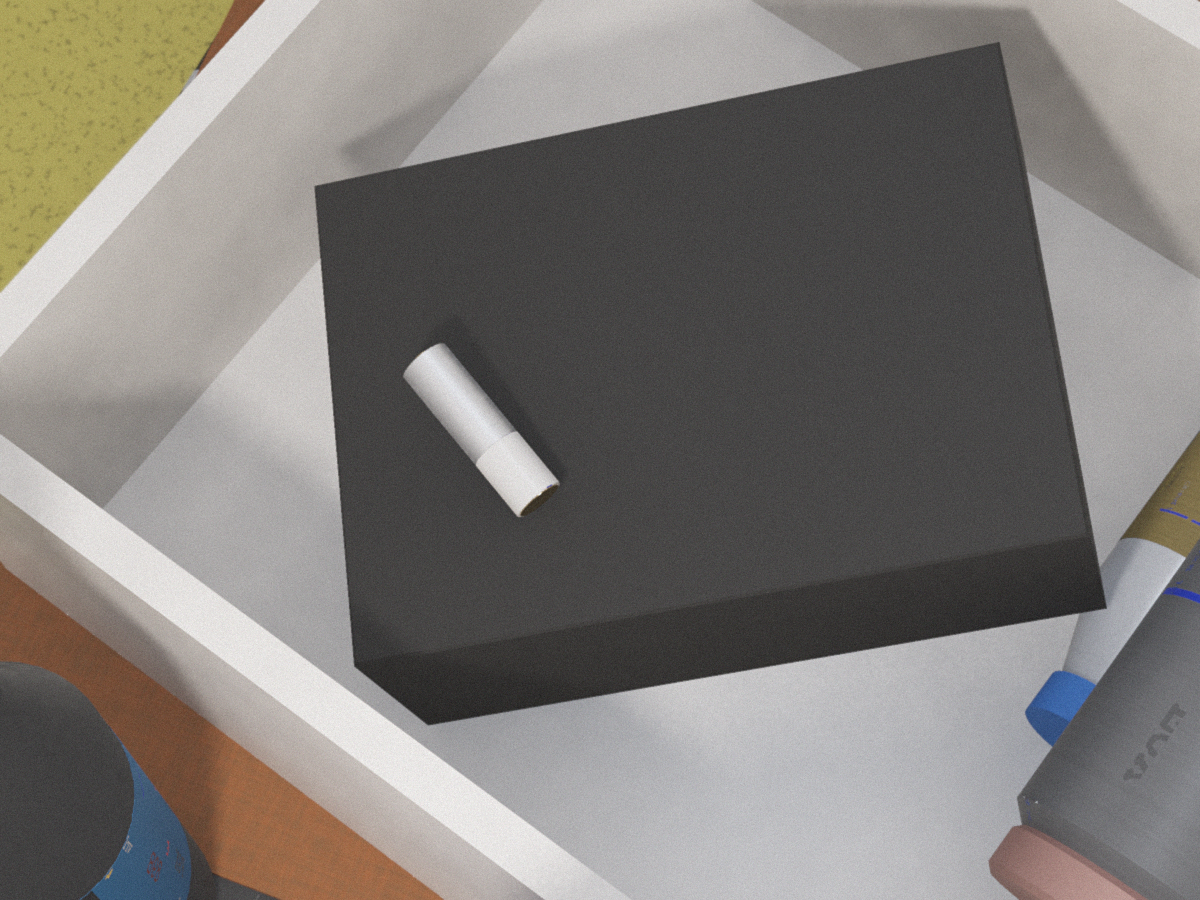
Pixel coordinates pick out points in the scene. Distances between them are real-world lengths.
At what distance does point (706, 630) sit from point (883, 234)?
0.117 meters

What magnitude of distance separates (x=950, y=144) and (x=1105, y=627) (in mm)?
140

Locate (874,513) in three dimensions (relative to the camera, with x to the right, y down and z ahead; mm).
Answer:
(71, 16, 722)

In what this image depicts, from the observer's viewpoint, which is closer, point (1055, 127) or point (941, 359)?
point (941, 359)

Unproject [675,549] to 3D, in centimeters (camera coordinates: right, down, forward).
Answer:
(2.0, 2.6, 73.2)

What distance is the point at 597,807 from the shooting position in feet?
2.608

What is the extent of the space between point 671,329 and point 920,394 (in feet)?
0.233

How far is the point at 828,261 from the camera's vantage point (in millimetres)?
748

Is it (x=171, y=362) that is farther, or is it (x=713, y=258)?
(x=171, y=362)

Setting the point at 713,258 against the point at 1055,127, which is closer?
the point at 713,258

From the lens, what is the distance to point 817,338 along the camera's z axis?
0.742 m

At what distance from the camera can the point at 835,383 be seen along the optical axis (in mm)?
736

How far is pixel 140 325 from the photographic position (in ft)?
2.583

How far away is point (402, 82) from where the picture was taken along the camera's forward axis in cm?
84.2

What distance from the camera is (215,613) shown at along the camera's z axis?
0.699 meters

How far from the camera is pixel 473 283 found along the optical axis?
0.771m

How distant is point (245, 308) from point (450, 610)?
0.484 ft
